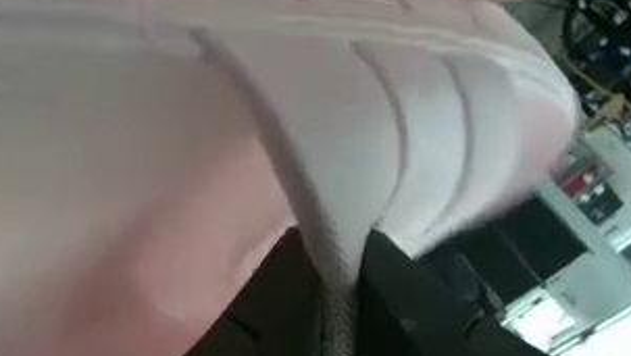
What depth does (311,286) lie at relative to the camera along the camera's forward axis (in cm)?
8.5

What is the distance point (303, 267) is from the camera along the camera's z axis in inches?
3.57

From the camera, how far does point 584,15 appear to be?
2.955 m

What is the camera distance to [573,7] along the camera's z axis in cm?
300.3

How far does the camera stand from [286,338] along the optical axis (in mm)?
71

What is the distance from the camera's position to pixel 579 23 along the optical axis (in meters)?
2.942

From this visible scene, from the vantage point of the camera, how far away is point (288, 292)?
82 millimetres
